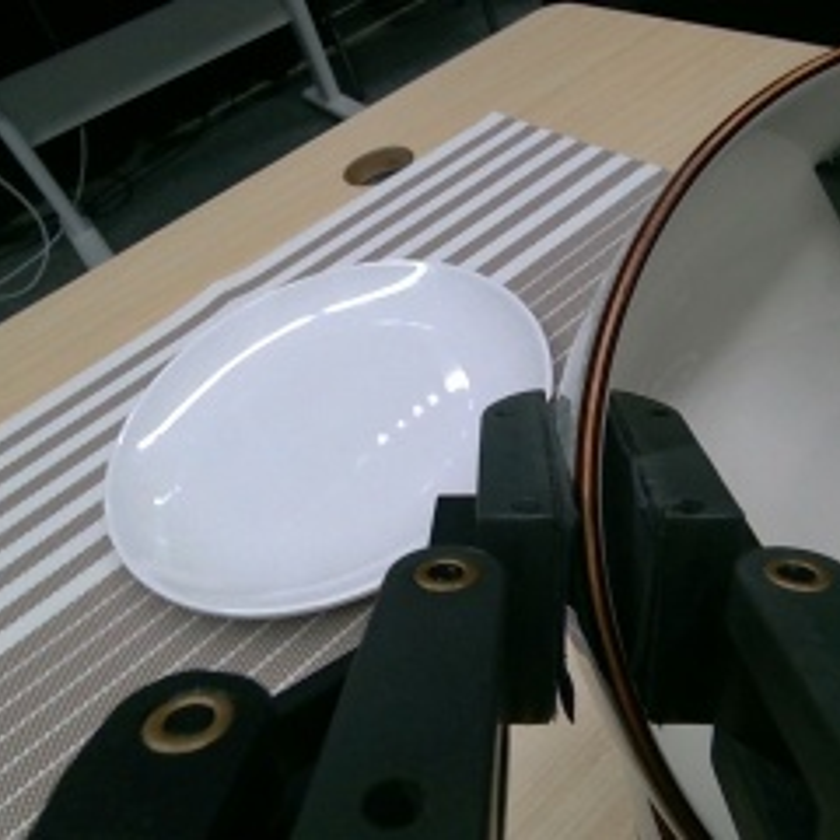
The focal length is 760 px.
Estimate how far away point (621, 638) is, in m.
0.078
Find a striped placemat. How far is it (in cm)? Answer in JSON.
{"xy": [12, 631], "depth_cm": 31.0}
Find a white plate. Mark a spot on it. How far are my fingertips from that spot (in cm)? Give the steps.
Where the fingertips would meet: pixel (575, 470), depth ≈ 11.4 cm
White plate: pixel (302, 428), depth ≈ 34.5 cm
Ahead = object depth - fingertip depth = 34.5 - 11.4 = 23.1 cm
Right of the fingertips ≈ -10.4 cm
Down from the fingertips ≈ -0.4 cm
Distance = √(ahead² + right² + down²) = √(23.1² + (-10.4)² + (-0.4)²) = 25.3 cm
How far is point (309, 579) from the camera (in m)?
0.282
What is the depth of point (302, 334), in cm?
38.8
